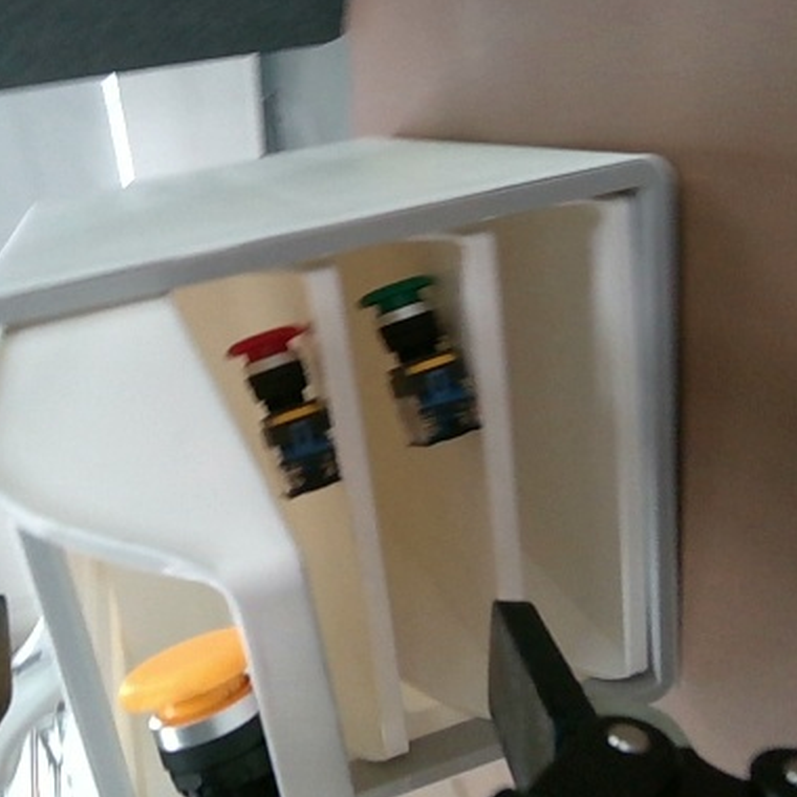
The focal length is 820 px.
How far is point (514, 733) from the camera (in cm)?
13.2
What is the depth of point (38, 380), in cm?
25.3
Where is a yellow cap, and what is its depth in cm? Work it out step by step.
Position in the image: (194, 678)
Edges: (170, 648), (204, 717)
Apparent size = sqrt((204 - 170)**2 + (717 - 648)**2) = 77 px
Physical size ~ 3.3 cm
Distance from the camera = focal length * physical size / apparent size = 820 * 3.3 / 77 = 35.1 cm
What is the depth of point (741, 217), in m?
0.31
